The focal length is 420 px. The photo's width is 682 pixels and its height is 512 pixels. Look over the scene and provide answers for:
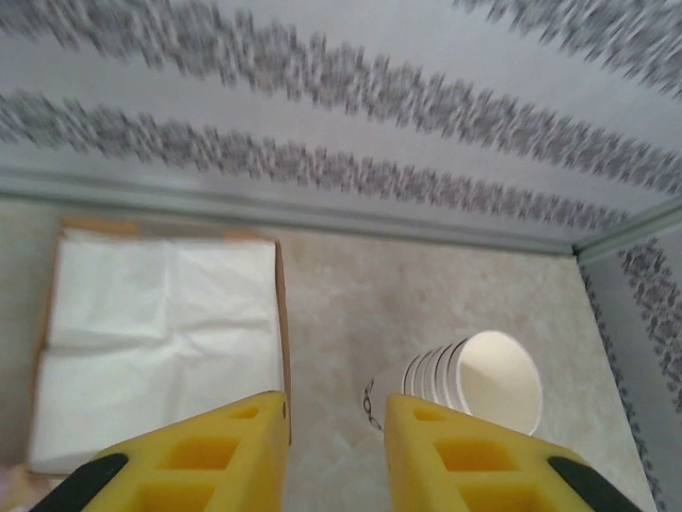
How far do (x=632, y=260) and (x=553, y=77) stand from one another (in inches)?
20.14

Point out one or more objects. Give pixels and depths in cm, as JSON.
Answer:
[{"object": "wallpaper", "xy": [320, 85], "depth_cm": 37.7}]

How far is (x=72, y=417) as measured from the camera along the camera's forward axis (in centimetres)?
33.0

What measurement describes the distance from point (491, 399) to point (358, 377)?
0.546ft

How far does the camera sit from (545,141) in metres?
0.492

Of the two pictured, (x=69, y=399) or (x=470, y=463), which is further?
(x=69, y=399)

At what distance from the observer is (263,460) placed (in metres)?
0.066

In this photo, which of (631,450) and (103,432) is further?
(631,450)

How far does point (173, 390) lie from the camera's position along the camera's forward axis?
365 millimetres

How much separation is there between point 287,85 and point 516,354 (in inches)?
12.20

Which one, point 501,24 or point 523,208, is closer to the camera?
point 501,24

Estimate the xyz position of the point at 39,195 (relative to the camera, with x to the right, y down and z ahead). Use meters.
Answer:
(-0.304, -0.066, 0.429)

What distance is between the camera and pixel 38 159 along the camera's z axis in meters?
0.423

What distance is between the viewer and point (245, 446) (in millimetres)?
67

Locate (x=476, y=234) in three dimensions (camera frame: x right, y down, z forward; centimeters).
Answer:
(23.9, -4.2, 69.9)

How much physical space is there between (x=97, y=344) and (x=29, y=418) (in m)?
0.070

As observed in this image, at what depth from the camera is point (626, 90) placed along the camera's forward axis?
1.382 ft

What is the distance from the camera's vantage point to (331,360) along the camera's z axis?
49.1 centimetres
